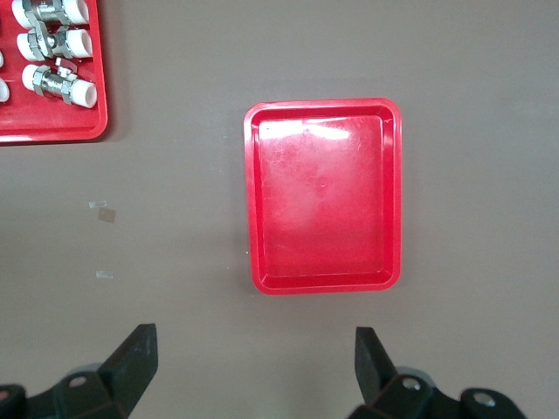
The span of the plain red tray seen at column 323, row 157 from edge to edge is 26 centimeters.
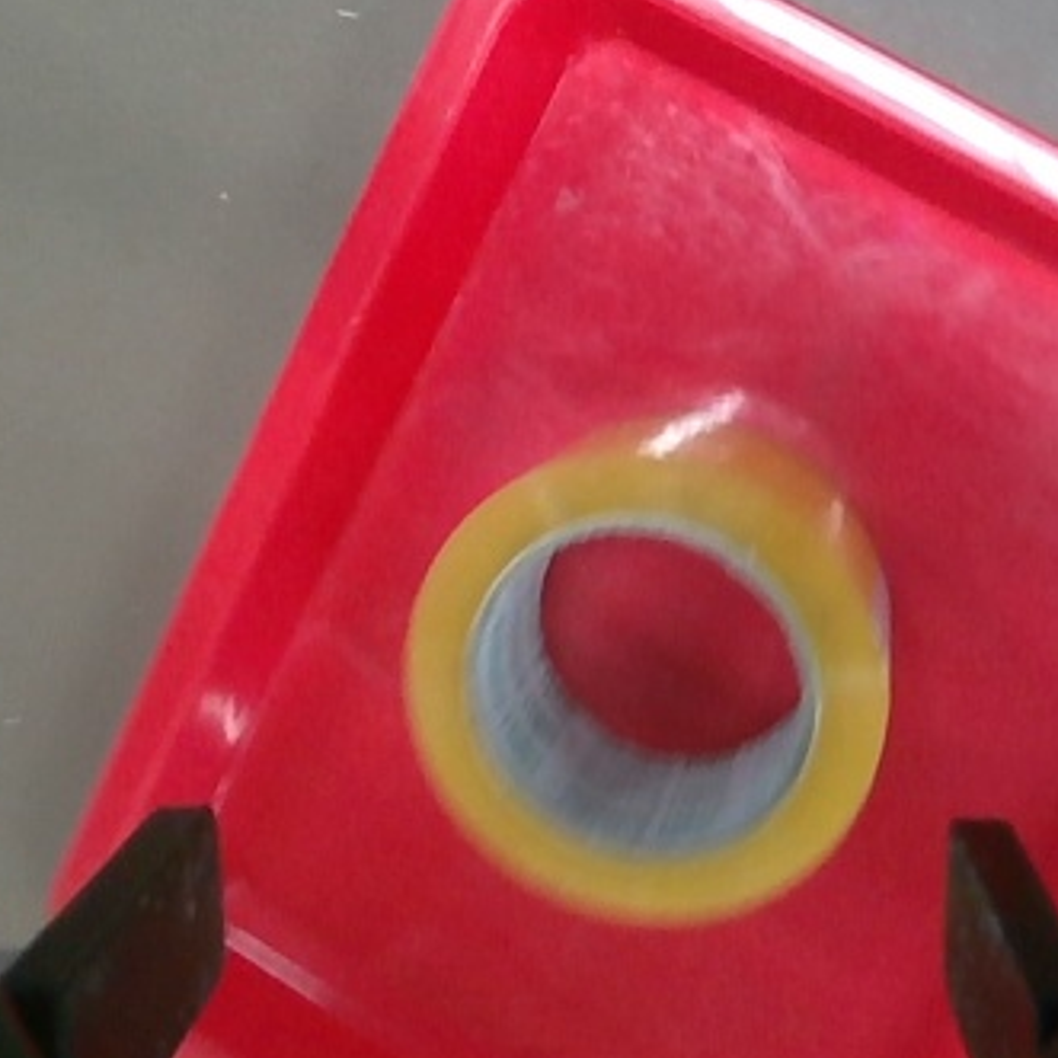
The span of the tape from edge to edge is 11 centimeters.
